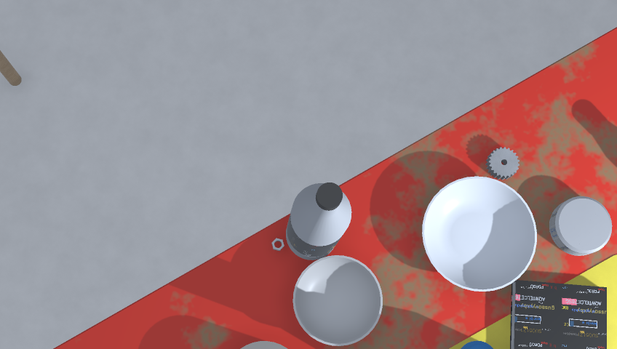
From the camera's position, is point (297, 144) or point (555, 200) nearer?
point (555, 200)

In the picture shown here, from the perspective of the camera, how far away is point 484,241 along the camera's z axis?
1.334m

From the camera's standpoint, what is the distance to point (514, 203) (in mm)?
1327

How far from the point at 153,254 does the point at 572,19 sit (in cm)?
112.0

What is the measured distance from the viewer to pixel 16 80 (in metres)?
1.995

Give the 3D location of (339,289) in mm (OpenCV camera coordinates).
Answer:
(45, 167, 1305)

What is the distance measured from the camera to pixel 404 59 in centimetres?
209.5

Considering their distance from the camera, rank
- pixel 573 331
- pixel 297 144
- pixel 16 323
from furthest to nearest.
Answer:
pixel 297 144, pixel 16 323, pixel 573 331

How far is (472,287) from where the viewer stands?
50.74 inches

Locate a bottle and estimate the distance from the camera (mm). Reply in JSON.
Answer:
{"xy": [318, 220], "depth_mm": 1096}

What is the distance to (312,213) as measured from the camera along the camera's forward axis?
3.588 ft

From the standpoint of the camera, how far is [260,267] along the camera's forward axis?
4.293 ft

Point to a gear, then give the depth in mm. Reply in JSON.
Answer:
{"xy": [507, 161], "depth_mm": 1347}

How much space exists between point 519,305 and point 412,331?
157mm

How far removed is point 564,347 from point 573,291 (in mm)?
82

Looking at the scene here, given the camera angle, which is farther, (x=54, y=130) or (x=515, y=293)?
(x=54, y=130)

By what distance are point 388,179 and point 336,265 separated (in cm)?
15.5

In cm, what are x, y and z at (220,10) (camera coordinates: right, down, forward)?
(-20.5, -38.0, 209.1)

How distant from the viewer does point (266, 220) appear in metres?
1.993
